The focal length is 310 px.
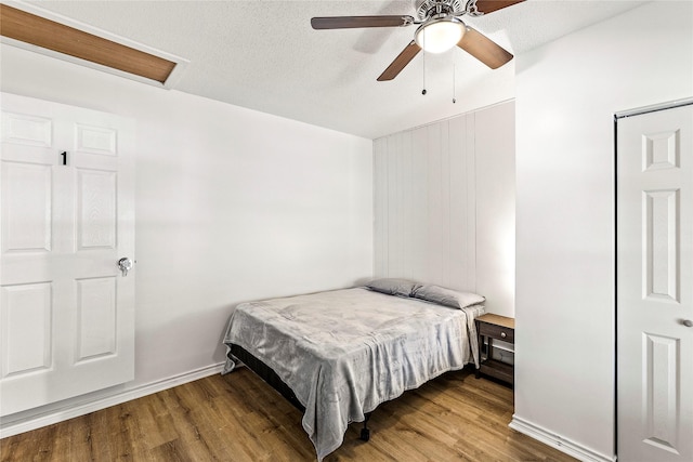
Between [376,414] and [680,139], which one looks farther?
[376,414]

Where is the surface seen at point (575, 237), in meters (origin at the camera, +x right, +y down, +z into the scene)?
(1.39, 0.04, 1.87)

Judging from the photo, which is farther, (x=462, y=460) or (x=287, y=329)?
(x=287, y=329)

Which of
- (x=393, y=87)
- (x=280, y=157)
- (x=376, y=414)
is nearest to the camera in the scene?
(x=376, y=414)

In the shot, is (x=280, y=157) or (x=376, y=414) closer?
(x=376, y=414)

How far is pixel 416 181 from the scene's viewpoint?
3793 mm

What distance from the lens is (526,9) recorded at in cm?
170

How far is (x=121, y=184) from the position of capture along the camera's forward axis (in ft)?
7.79

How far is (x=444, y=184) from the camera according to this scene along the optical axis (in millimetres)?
3496

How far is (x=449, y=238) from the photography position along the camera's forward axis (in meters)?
3.44

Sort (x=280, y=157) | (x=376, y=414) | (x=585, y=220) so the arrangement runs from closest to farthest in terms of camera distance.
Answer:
(x=585, y=220), (x=376, y=414), (x=280, y=157)

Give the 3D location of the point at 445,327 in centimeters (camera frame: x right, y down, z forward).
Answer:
(84, 82, 261)

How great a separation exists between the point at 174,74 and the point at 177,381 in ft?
8.48

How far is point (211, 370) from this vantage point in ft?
9.57

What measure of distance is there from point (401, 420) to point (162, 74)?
3.24m

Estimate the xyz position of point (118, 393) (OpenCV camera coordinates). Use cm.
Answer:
(-180, 128, 243)

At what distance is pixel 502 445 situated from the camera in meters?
1.93

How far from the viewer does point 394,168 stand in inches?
160

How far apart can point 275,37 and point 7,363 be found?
106 inches

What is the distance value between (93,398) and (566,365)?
10.9 ft

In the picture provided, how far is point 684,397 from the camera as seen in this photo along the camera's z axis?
1.53 meters

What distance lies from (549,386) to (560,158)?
1.45 metres

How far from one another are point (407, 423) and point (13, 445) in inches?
99.7
